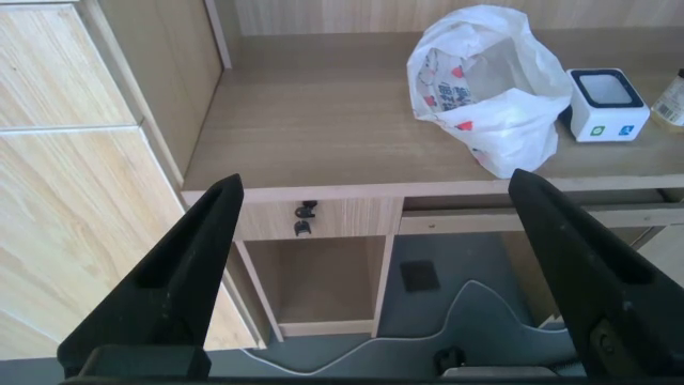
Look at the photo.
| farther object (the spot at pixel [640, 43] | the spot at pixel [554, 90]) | spot at pixel [640, 43] |
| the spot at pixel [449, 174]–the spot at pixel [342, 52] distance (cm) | 35.8 |
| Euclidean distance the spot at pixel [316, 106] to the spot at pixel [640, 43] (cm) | 70.8 |
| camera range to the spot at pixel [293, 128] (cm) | 54.4 |
